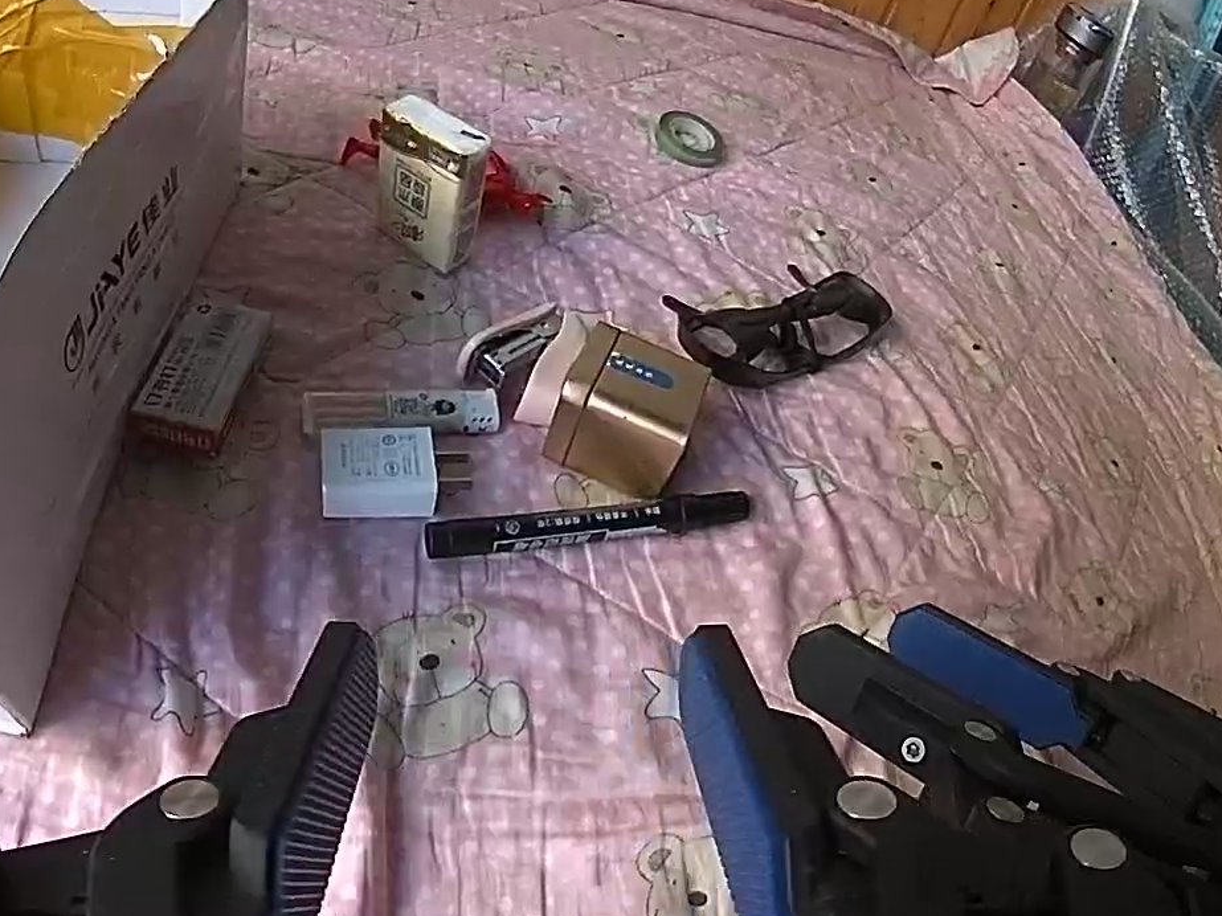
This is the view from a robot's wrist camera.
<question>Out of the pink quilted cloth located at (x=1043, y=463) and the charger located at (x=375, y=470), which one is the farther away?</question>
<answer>pink quilted cloth</answer>
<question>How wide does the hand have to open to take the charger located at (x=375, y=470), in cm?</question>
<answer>3.4</answer>
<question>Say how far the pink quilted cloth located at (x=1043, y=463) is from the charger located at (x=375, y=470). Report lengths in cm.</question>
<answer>38.3</answer>
